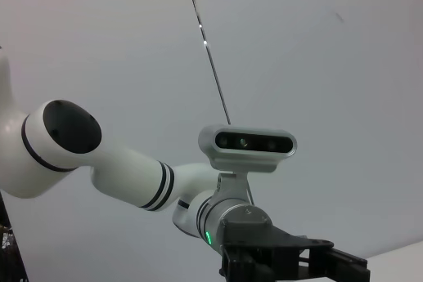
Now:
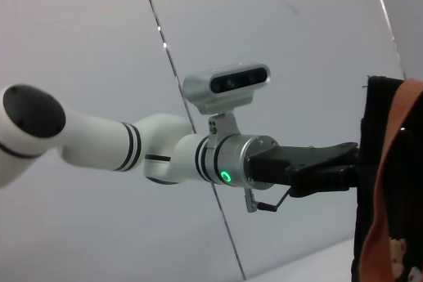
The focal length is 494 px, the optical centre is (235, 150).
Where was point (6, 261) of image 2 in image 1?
[46, 254]
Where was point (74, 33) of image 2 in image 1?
[118, 33]
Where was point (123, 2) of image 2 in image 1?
[166, 3]
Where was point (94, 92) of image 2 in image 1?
[135, 92]
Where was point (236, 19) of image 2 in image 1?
[278, 21]
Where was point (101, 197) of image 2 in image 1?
hidden
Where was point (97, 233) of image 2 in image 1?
[134, 230]
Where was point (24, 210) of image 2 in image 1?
[64, 205]
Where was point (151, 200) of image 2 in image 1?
hidden
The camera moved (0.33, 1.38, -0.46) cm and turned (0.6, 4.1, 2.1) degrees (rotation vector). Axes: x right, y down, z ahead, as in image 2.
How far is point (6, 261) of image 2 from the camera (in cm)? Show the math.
Same point in image 1: (46, 254)
Lens distortion: small
With the camera's turn undone = (46, 254) rotated by (-0.6, -4.1, -2.1) degrees = (8, 270)
Disparity in y = 270 - 261 = 9 px, too small to triangulate
Estimated depth: about 84.2 cm
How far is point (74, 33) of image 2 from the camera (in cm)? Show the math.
Same point in image 1: (118, 33)
Lens distortion: small
With the camera's turn undone = (118, 33) rotated by (-0.6, -4.1, -2.1) degrees = (76, 41)
Disparity in y = 41 - 33 = 8 px, too small to triangulate
Estimated depth: about 83.7 cm
